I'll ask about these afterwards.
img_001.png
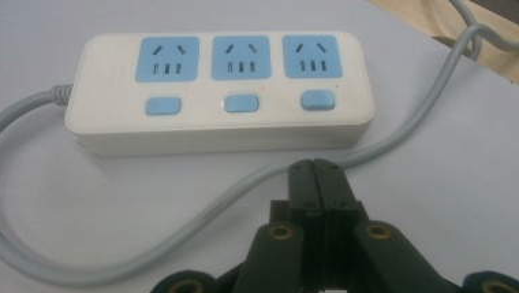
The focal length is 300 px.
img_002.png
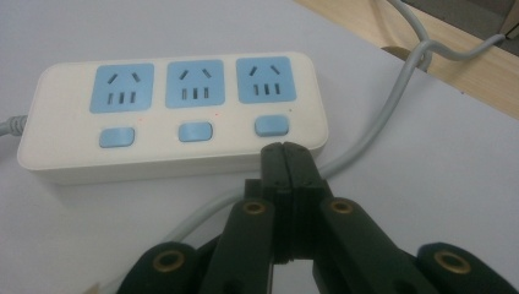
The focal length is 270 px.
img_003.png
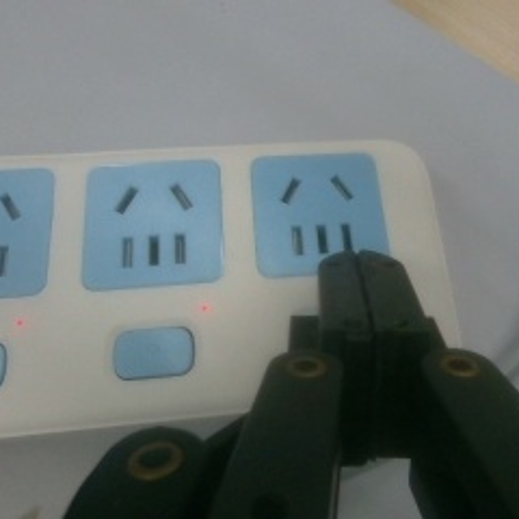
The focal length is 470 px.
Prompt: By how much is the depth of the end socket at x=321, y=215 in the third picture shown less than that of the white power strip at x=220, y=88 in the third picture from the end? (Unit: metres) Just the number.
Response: 0.042

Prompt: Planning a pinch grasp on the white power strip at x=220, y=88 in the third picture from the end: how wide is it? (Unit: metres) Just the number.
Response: 0.073

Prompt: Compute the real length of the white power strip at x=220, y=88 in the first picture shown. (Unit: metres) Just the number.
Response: 0.166

